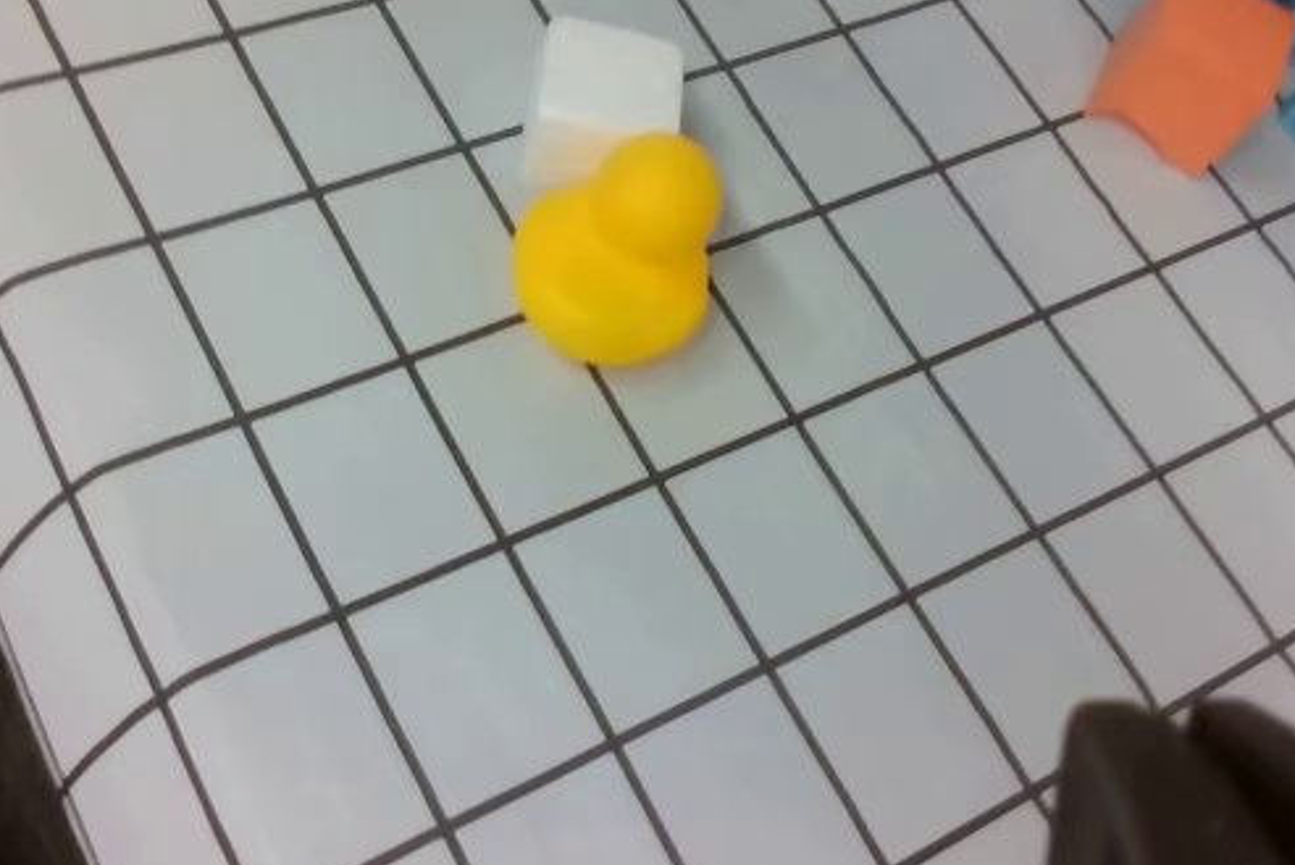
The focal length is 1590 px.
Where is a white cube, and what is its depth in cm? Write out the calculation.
Location: (600, 90)
Endpoints: (533, 101), (680, 110)
Size in pixels = √((680 - 533)² + (110 - 101)²) = 147 px
Physical size ≈ 3.4 cm
Distance = focal length × physical size / size in pixels = 1590 × 3.4 / 147 = 36.8 cm
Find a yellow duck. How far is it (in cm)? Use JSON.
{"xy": [623, 253], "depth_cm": 34.5}
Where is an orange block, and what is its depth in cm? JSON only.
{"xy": [1196, 59], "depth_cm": 41.4}
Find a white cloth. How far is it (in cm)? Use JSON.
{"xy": [366, 569], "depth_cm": 32.6}
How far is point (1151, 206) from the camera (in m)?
0.43
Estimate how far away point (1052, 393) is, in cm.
38.8
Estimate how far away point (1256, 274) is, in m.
0.42
